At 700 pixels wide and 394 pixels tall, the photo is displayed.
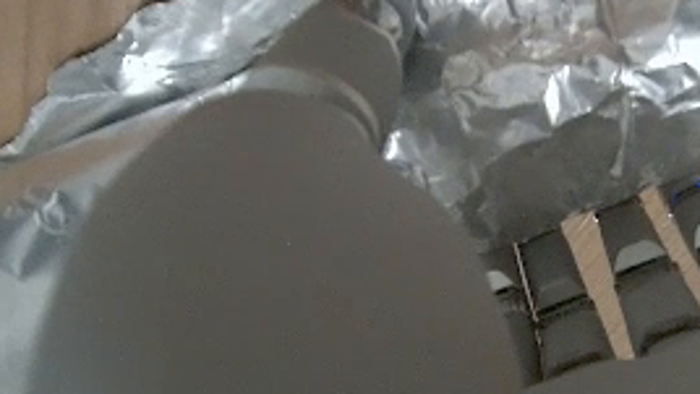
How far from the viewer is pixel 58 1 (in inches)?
6.09

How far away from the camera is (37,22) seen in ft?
0.523

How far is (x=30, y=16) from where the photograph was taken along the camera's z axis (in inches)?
6.24

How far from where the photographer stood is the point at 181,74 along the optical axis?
158 millimetres

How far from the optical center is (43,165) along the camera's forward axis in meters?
0.179

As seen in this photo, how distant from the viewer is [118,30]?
0.523ft

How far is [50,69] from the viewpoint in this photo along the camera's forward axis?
0.556ft
